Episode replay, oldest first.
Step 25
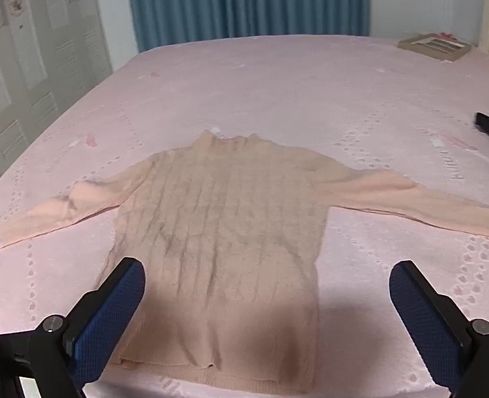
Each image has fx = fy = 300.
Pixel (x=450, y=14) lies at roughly 160.7 centimeters from the camera.
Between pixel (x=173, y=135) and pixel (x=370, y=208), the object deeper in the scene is pixel (x=173, y=135).
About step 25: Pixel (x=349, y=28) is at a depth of 194.8 centimeters.
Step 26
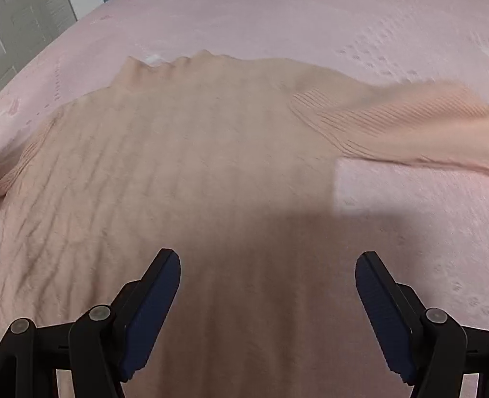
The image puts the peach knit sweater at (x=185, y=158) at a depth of 25.6 centimeters.
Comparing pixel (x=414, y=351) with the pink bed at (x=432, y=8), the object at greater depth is the pink bed at (x=432, y=8).
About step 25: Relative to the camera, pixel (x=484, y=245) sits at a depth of 37.8 centimeters.
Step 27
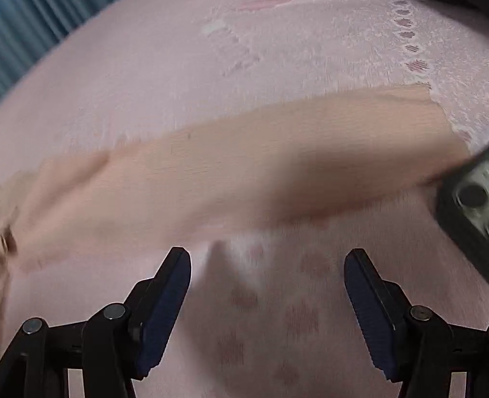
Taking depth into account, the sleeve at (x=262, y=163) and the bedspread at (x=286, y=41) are 14.5 centimeters apart.
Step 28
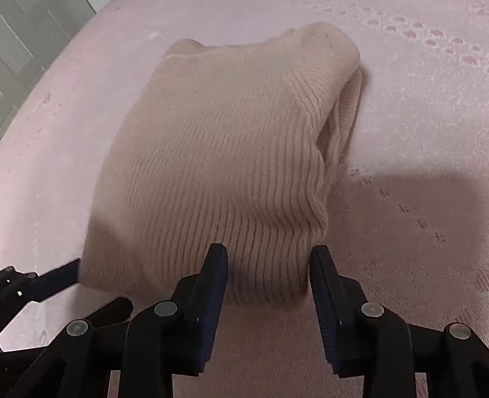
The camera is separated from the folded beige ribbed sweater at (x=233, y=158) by 15.1 centimeters.
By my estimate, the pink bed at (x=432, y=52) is 23.5 centimeters from the camera.
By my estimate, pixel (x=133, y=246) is 16.2 centimeters from the camera.
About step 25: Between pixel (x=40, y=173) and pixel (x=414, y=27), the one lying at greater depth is pixel (x=414, y=27).
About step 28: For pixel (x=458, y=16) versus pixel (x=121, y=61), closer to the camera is pixel (x=458, y=16).
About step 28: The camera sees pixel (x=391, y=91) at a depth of 23.0 centimeters.
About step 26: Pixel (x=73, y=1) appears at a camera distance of 188.1 centimeters.
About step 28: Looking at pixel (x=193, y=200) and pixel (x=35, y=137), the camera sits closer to pixel (x=193, y=200).
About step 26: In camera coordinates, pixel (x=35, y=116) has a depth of 43.2 centimeters.
